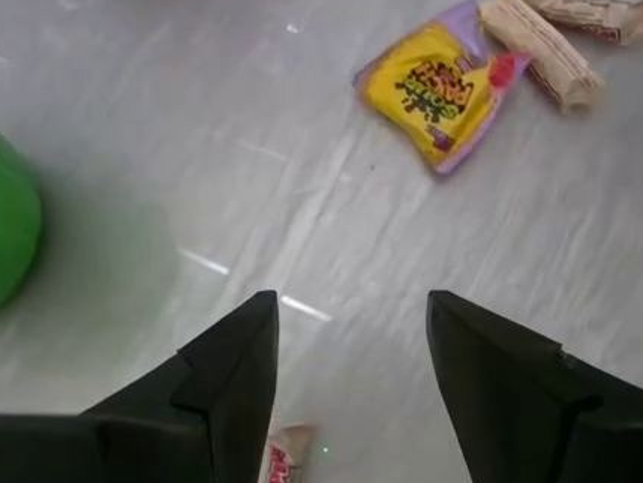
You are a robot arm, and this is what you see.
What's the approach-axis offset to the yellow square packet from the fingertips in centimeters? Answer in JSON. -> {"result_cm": 18.3}
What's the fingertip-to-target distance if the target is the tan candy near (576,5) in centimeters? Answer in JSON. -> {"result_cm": 25.6}
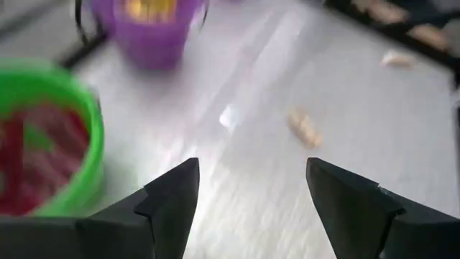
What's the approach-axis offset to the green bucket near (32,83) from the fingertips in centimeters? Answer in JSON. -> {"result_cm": 14.2}
